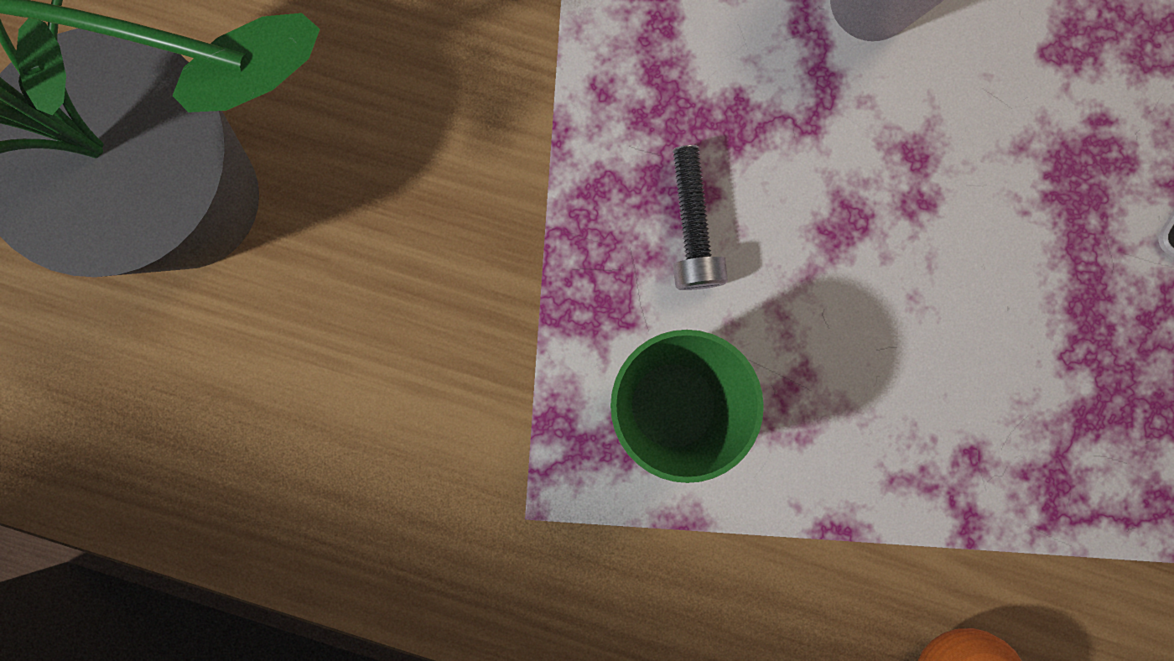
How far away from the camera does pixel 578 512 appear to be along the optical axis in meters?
0.597

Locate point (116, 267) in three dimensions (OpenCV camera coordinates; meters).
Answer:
(-0.227, -0.031, 0.495)

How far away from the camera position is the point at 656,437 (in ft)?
1.957

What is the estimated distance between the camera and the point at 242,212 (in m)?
0.571

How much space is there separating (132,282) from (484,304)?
8.25 inches

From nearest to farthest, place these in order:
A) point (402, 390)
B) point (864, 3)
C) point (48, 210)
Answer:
point (48, 210), point (864, 3), point (402, 390)

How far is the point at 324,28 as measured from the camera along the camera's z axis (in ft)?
2.029

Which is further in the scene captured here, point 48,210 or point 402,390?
point 402,390

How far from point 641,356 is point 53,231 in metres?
0.296

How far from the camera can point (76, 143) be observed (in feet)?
1.556

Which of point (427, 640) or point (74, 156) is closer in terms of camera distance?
point (74, 156)

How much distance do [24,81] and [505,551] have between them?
13.59 inches

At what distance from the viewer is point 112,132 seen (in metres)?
0.500

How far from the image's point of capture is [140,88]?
50.2 cm

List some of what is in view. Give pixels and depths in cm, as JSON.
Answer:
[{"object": "cup", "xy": [687, 406], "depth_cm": 59.8}]

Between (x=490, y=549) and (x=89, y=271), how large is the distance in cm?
26.2

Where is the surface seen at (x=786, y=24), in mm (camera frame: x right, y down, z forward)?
(121, -185, 619)

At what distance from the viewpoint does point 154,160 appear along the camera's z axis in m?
0.499
